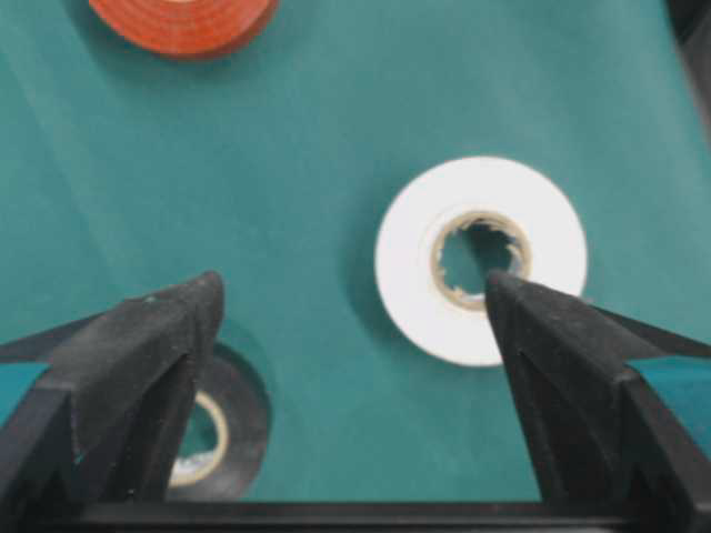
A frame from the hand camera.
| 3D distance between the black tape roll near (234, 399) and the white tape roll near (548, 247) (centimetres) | 13 |
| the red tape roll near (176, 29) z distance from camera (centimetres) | 26 |
